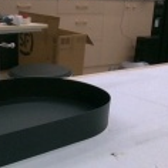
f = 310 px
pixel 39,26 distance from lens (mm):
1742
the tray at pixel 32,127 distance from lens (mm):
263
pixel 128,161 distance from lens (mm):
282
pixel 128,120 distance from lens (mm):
386
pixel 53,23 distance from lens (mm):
2293
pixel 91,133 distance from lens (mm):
323
